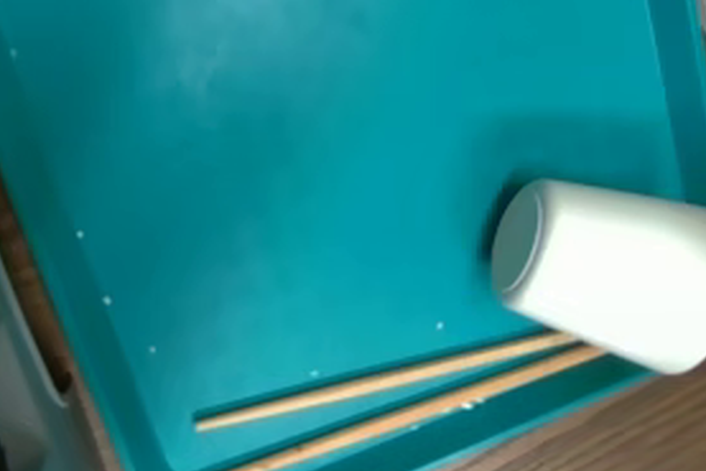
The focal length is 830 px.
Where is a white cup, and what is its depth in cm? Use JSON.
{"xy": [615, 263], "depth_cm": 33.4}
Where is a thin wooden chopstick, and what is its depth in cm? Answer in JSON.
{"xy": [365, 431], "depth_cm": 37.9}
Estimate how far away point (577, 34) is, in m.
0.379
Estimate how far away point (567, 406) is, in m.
0.397
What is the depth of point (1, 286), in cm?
29.2
